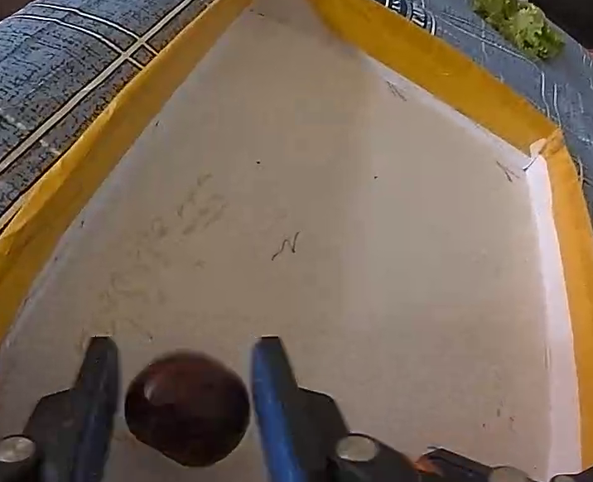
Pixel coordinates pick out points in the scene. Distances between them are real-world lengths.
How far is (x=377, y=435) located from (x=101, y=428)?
0.356 feet

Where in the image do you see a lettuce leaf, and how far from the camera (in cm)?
(516,14), 54.7 cm

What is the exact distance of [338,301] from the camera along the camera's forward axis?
0.193 m

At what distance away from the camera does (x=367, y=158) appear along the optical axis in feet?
0.836

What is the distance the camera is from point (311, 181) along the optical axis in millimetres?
225

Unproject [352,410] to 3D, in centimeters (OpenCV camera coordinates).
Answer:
(2.1, 5.8, 16.9)

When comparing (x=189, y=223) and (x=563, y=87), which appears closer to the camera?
(x=189, y=223)

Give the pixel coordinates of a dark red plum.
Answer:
(186, 409)

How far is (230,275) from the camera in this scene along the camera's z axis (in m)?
0.176

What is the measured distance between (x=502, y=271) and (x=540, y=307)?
3.2 cm

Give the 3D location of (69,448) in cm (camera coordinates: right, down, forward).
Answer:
(-3.7, 3.6, 7.5)

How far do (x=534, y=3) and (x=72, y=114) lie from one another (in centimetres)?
160.4

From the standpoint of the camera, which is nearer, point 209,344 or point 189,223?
point 209,344

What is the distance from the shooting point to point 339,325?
0.187m

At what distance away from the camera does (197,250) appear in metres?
0.175

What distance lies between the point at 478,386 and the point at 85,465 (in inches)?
6.77

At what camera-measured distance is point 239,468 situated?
0.138m

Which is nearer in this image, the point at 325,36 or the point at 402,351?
the point at 402,351

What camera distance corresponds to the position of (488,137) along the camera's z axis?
13.00 inches
